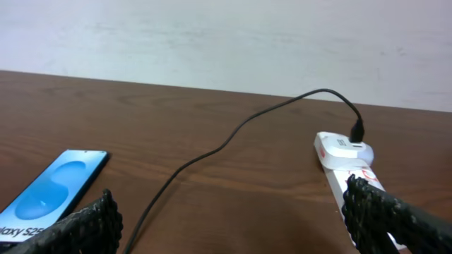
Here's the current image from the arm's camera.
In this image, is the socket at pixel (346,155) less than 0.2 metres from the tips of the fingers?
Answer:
no
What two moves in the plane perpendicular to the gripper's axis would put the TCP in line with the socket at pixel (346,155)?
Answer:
0.168 metres to the right and 0.097 metres down
